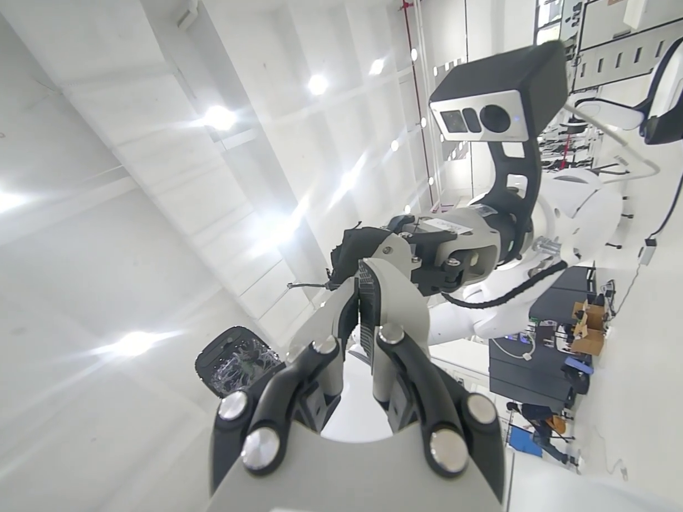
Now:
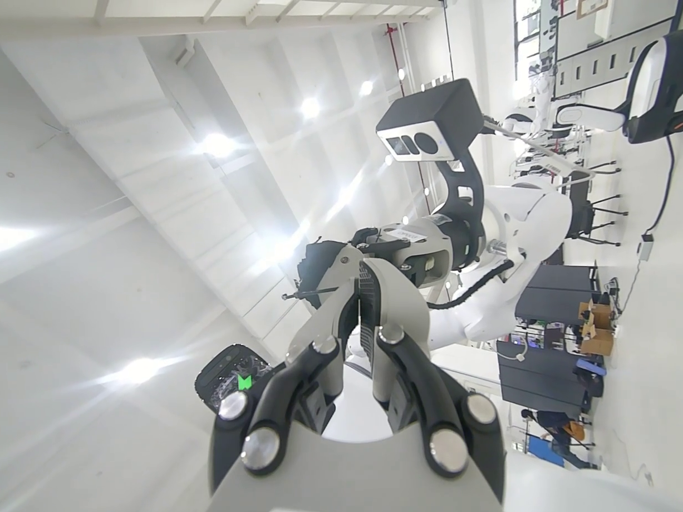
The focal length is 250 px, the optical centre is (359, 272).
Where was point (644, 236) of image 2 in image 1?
[648, 241]
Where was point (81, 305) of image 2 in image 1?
[76, 275]
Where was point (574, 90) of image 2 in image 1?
[593, 84]
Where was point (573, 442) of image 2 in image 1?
[554, 435]
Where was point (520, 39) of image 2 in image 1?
[540, 25]
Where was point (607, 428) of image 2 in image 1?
[588, 423]
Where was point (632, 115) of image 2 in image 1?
[652, 114]
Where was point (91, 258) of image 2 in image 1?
[86, 228]
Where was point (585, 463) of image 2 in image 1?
[563, 455]
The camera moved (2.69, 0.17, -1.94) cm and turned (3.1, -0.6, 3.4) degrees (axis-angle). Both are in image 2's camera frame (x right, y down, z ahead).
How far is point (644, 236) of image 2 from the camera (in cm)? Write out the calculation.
Match in image 1: (648, 241)
Lens distortion: small
Corrected for the turn = (648, 241) rotated by (-3.1, 0.6, -3.4) degrees = (650, 237)
Disparity in x = 650 − 644 = 6 px, too small to triangulate
Depth by eye ≈ 241.5 cm
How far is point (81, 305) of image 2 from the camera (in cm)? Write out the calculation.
Match in image 1: (76, 275)
Lens distortion: small
Corrected for the turn = (76, 275) rotated by (-3.1, 0.6, -3.4) degrees = (82, 305)
Disparity in x = 82 − 81 = 1 px, too small to triangulate
Depth by eye ≈ 330.0 cm
